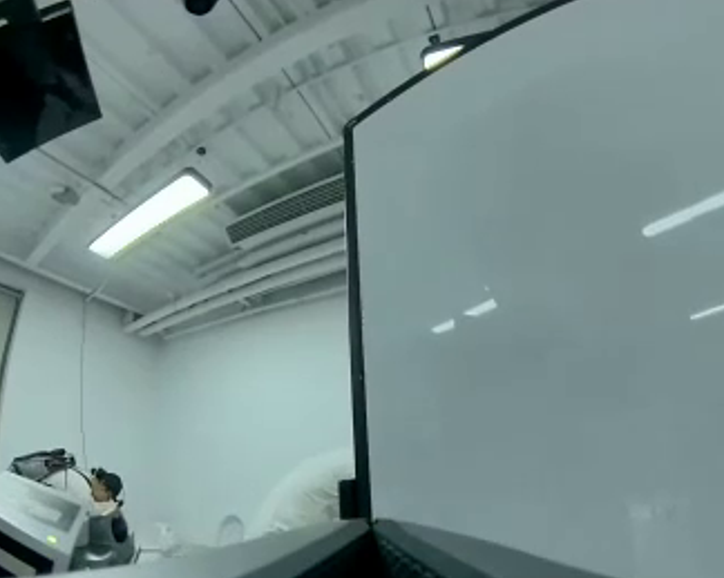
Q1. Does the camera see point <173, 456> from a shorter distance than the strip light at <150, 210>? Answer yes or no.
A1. No.

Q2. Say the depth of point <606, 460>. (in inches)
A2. 7.9 in.

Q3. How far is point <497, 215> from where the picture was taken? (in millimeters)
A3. 335 mm.

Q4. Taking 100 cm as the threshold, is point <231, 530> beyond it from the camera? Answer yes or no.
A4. Yes.

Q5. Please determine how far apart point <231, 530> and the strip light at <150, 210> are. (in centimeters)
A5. 216.9 cm.

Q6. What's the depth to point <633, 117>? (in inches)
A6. 10.6 in.

